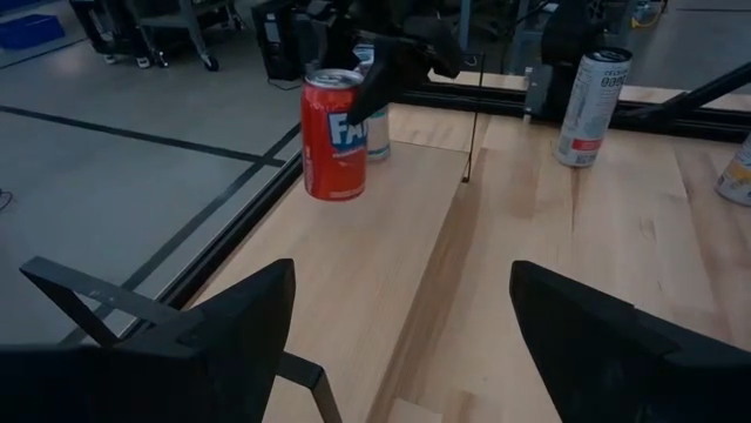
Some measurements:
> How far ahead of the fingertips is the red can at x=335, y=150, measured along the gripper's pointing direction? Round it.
26 cm
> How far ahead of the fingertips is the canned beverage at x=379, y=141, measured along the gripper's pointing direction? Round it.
41 cm
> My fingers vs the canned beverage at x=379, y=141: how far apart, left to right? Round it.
1 cm left
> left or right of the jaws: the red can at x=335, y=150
left
